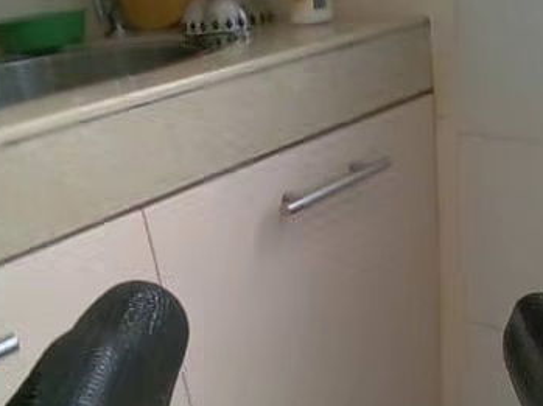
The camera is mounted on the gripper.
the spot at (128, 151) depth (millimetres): 474
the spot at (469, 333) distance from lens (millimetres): 818
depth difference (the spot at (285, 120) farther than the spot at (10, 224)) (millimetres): 151
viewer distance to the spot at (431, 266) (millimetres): 813
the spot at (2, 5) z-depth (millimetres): 980
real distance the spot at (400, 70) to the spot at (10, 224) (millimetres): 427
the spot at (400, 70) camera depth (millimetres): 677
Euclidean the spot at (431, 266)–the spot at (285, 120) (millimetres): 345
